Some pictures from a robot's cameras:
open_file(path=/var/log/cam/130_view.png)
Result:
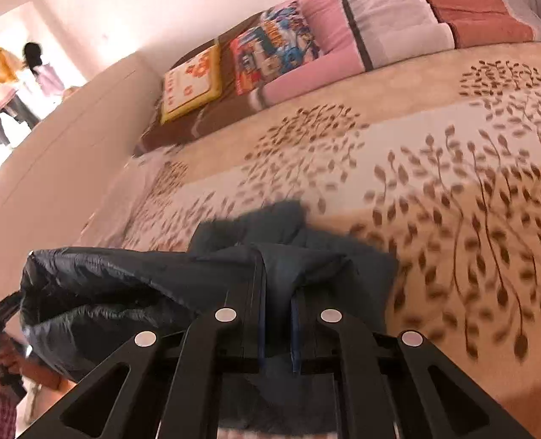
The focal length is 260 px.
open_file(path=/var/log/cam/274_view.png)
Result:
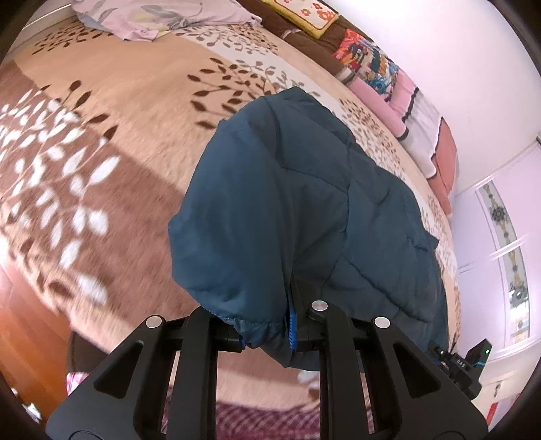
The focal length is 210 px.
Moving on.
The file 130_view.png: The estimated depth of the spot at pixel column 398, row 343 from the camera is 6.8cm.
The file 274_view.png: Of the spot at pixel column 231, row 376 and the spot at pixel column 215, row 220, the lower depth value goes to the spot at pixel column 215, row 220.
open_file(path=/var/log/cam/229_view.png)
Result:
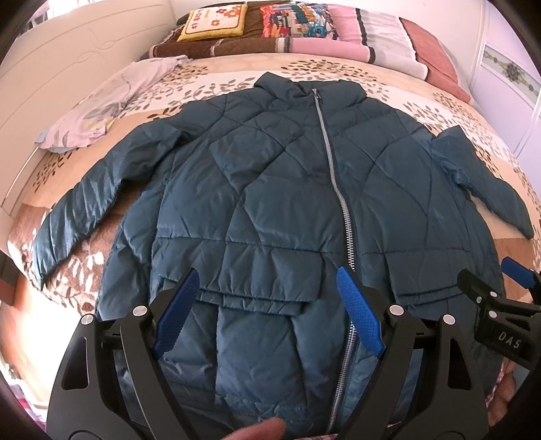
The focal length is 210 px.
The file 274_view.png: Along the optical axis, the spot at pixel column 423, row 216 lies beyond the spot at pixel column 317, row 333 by 51.0cm.
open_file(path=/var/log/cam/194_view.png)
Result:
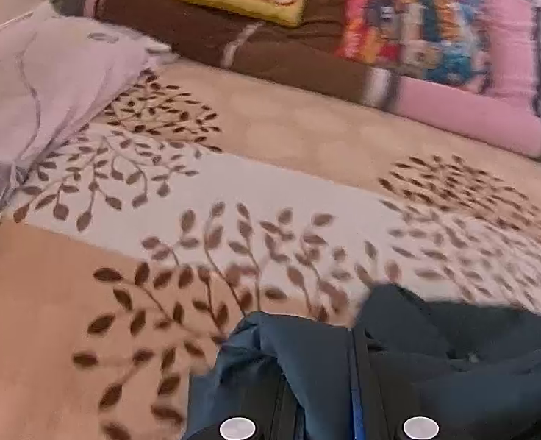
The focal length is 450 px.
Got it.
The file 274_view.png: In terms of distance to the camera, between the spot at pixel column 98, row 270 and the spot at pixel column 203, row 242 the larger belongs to the spot at pixel column 98, row 270.
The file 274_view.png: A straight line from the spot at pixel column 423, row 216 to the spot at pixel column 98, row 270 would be 82.9cm long.
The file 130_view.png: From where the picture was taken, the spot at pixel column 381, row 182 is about 42.9cm away.
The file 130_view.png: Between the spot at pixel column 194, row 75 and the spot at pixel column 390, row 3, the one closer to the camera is the spot at pixel column 390, row 3.
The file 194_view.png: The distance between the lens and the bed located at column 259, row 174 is 63.3cm.
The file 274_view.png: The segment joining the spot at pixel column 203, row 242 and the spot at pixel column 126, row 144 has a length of 17.5cm.
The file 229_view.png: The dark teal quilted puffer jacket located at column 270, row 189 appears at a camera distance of 21.0cm.
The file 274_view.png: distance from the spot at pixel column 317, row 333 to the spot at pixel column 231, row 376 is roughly 14.3cm
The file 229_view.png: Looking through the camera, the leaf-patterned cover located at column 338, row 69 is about 55.0cm away.
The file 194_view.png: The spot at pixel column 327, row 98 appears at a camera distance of 88.0cm.
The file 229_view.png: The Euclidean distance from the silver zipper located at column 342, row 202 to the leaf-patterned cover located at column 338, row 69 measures 62.4cm.
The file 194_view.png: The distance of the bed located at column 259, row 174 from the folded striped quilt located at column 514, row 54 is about 82.3cm.
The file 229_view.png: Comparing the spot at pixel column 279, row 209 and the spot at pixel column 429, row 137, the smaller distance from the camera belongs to the spot at pixel column 279, row 209.
